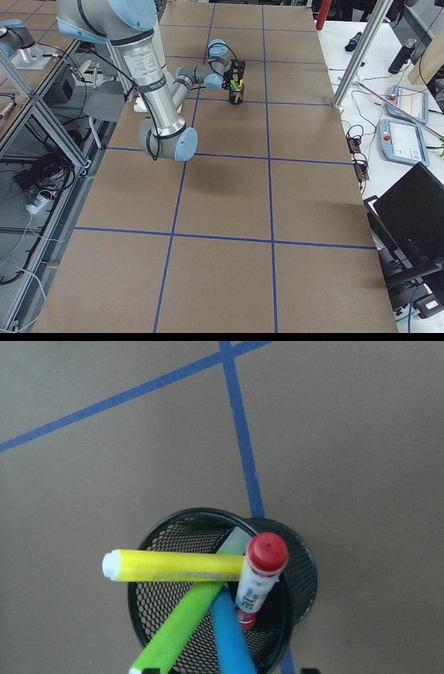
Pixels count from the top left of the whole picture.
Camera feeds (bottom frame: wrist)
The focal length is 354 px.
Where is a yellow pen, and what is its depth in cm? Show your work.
Position in the image: (172, 566)
Edges: (172, 581), (174, 552)
Size in pixels = √((174 - 172)² + (581 - 552)²) = 29 px
Actual size ≈ 1.3 cm
Depth = focal length · actual size / size in pixels = 354 · 1.3 / 29 = 15.9 cm
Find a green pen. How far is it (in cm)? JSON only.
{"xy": [182, 625], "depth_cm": 16.0}
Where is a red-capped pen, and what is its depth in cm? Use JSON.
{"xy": [260, 572], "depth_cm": 15.1}
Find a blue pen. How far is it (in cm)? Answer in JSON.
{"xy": [231, 639], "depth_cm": 15.3}
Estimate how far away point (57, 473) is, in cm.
36.2
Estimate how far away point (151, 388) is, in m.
0.32
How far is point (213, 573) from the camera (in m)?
0.17
